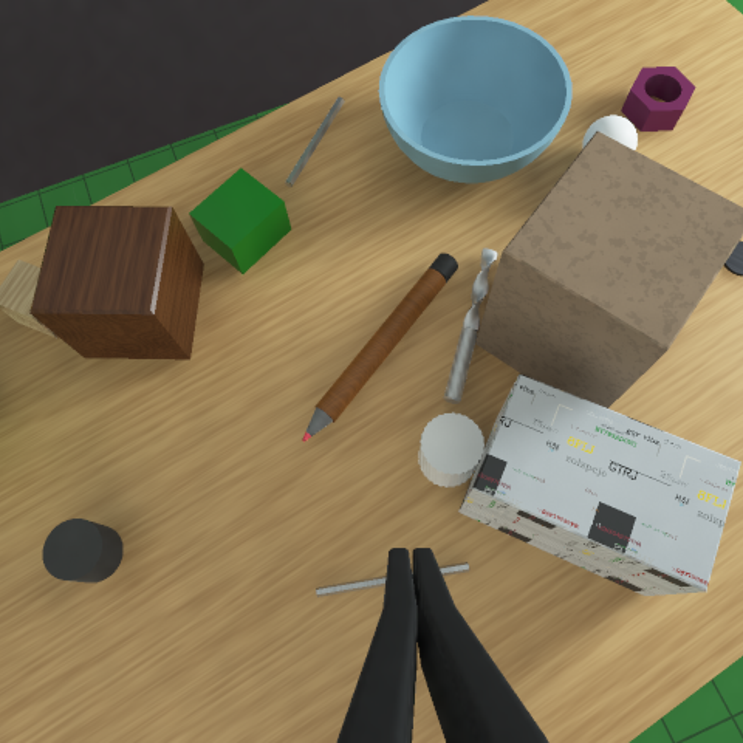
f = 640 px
Which is nearer the gripper, the marker at pixel column 381, row 344 or the box at pixel column 602, row 491?
Answer:
The box
Relative to my fingertips, how far to the side is the drill bit at pixel column 469, row 332? Use inches.
Answer:
Right: 1.8 in
Is the gripper going to be short of point column 601, row 316 even after moving 10 in in the direction it points? Return a boolean.
Answer:
False
Is the cap at pixel column 451, row 449 leftward or rightward of the gripper?
Answer:
Right
What move in the gripper's own frame would carry the fingertips to the driver bit at pixel column 380, row 581? Use inches.
Answer:
Left: 0.1 in, down: 3.1 in and forward: 5.5 in
How far must you still advance to be level with the cap at pixel column 451, row 449? Use inches.
Answer:
Approximately 5.7 in
